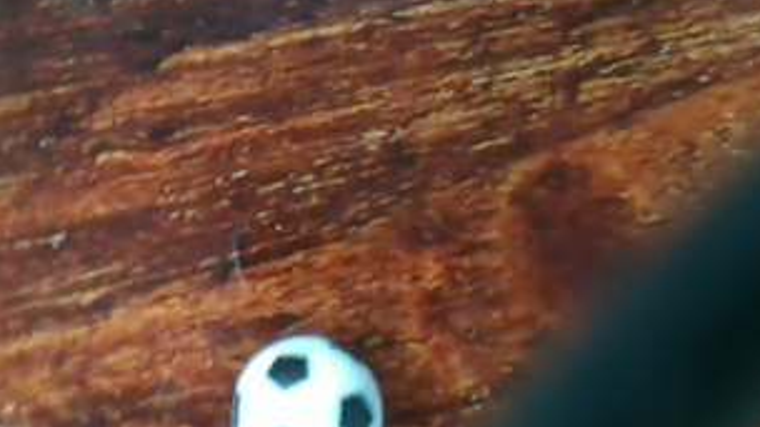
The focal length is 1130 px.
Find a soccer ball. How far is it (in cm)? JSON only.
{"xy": [308, 398], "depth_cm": 25.8}
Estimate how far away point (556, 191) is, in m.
0.286
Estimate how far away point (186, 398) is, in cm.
28.4
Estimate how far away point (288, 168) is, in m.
0.288
